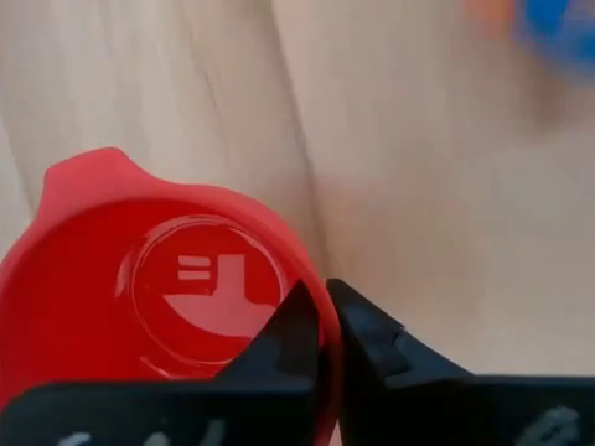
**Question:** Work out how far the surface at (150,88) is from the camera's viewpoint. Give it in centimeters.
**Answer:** Close to 16.3 cm.

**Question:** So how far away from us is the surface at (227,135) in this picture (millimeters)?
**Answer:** It's 155 mm away.

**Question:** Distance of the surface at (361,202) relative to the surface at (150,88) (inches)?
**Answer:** Looks like 3.8 in.

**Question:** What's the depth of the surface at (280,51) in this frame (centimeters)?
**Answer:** 14.6 cm, roughly.

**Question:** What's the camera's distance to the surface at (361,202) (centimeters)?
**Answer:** It's 14.4 cm away.

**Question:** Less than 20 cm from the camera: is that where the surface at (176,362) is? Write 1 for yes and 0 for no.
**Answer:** 1

